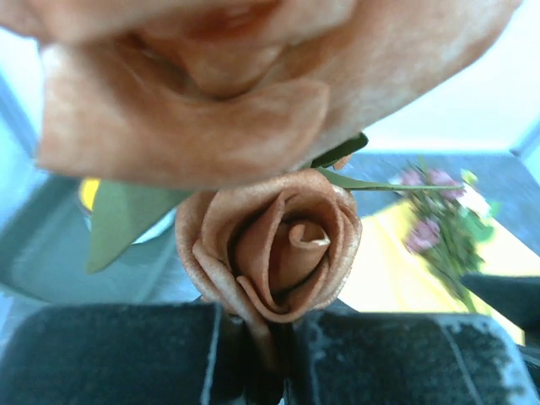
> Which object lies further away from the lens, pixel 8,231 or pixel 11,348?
Pixel 8,231.
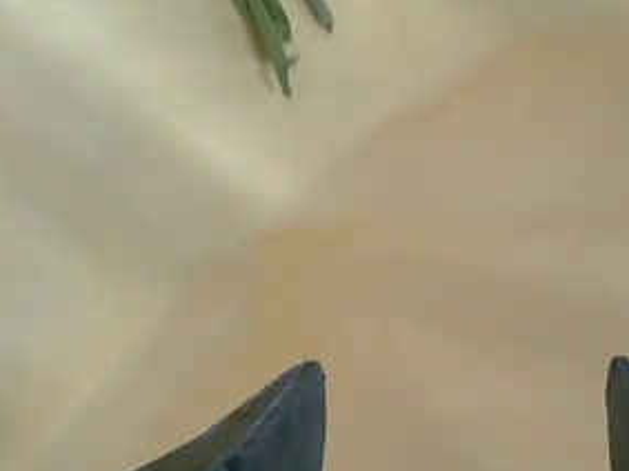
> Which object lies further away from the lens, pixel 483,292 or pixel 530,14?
Pixel 530,14.
